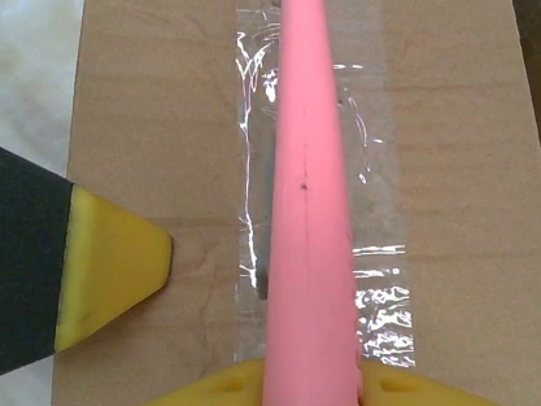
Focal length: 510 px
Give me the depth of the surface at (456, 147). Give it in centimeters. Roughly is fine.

15cm or so.

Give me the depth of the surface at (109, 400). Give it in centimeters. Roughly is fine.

13cm or so.

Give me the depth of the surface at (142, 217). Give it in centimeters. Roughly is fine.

14cm or so.

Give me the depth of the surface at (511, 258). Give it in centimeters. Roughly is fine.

14cm or so.

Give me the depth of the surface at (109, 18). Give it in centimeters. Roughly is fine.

15cm or so.

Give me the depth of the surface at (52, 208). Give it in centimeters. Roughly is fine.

11cm or so.

